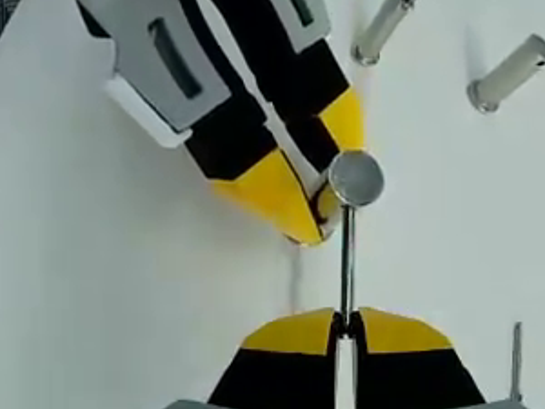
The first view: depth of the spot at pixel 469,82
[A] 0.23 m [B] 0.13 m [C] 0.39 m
[A] 0.23 m
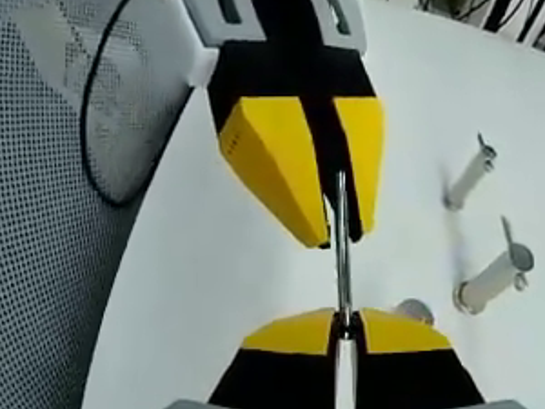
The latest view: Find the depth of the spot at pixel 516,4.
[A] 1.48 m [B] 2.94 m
[A] 1.48 m
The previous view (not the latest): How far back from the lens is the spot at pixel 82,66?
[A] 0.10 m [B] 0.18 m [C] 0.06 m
[B] 0.18 m
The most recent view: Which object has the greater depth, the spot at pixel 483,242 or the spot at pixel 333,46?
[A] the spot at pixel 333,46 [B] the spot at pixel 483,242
[B] the spot at pixel 483,242
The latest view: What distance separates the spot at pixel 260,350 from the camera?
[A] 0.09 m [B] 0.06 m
[A] 0.09 m
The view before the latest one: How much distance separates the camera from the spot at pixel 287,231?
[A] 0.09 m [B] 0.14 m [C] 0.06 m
[B] 0.14 m
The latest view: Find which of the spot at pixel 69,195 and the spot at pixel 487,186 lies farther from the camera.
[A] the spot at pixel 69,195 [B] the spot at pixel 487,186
[B] the spot at pixel 487,186
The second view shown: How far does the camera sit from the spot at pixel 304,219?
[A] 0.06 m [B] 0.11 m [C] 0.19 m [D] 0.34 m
[B] 0.11 m
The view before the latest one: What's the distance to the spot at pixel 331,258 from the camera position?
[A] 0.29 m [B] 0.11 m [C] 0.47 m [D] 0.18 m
[D] 0.18 m
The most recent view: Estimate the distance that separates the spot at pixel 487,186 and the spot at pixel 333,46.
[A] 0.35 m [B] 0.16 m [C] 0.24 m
[C] 0.24 m
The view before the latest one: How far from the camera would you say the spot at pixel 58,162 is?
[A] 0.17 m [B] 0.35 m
[A] 0.17 m
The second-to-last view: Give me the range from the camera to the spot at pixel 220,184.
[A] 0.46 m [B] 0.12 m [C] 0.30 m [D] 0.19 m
[B] 0.12 m
